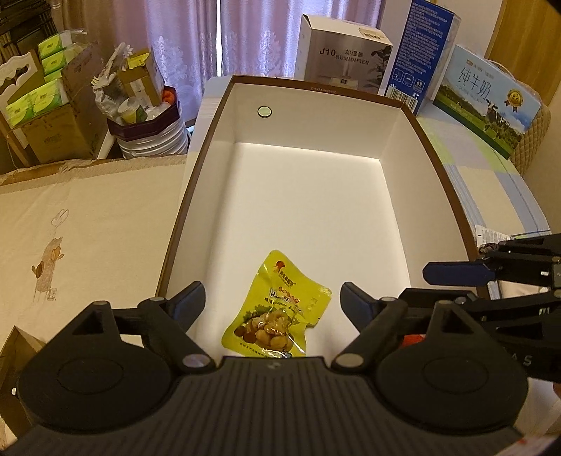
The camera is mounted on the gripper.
How far from the camera would you say the white box at 309,210 is (centimeters)? No need to be exact.

Approximately 33 cm

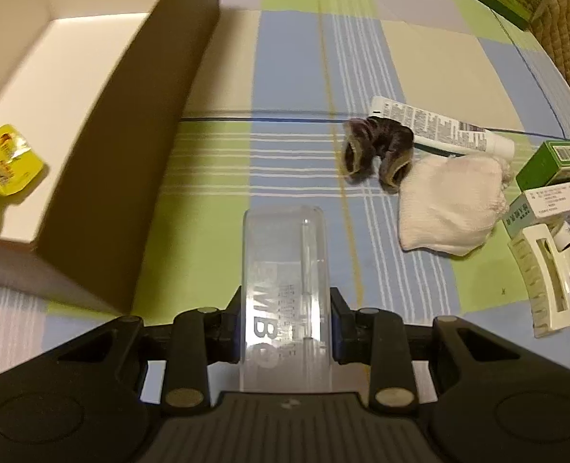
How far from the camera would you say the spot at 369,96 is (centimeters)? No need to be exact.

Approximately 31 cm

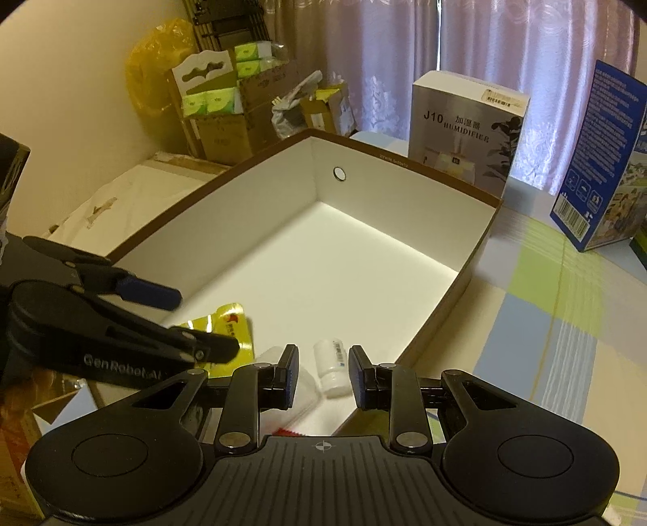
How far from the camera would you say the humidifier box at 465,126 is (centimeters)? No need to be exact.

Approximately 28 cm

